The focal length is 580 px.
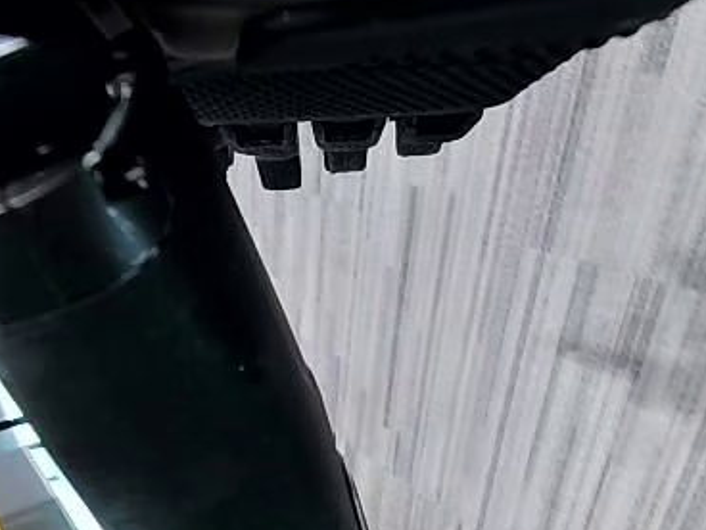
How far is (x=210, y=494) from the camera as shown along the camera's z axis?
0.263ft

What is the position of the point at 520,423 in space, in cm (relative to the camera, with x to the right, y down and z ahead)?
(22.2, 21.1, 79.5)

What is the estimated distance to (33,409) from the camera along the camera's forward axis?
7.1 cm

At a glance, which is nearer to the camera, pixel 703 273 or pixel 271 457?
pixel 271 457

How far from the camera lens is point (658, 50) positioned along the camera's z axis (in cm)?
63.6

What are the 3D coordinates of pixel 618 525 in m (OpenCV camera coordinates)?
(0.318, 0.314, 0.719)

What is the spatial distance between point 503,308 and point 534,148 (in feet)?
0.66

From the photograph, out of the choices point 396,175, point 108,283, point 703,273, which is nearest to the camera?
point 108,283

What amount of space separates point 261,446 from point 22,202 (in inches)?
1.84

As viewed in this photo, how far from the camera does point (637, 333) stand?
0.68m

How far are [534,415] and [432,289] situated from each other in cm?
22.3

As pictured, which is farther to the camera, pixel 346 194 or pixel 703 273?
pixel 346 194

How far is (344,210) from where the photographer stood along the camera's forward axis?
0.98 meters

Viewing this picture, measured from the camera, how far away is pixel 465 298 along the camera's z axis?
0.83 m

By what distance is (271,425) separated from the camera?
84 millimetres

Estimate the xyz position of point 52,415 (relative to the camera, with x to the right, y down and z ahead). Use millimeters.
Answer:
(-39, 19, 70)

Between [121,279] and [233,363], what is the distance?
0.02 m

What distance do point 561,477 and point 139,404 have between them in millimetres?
796

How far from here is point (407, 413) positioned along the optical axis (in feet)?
3.09

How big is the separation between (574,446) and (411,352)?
0.27 meters

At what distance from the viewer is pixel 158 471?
76 millimetres

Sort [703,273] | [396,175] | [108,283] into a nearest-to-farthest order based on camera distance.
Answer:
[108,283] < [703,273] < [396,175]

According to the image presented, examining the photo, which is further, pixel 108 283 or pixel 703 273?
pixel 703 273
